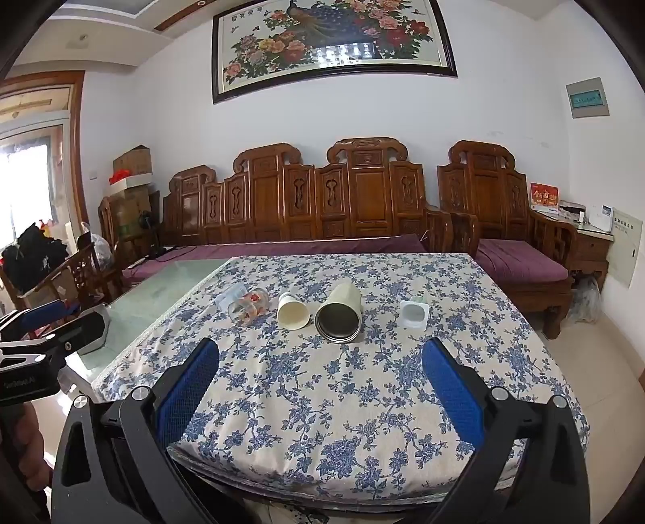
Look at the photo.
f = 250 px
deeper object, the point at (x=396, y=434) vs the point at (x=367, y=131): the point at (x=367, y=131)
lens-to-point at (x=394, y=337) distance: 0.481 m
the point at (x=282, y=217) vs the point at (x=494, y=380) nearer camera: the point at (x=494, y=380)
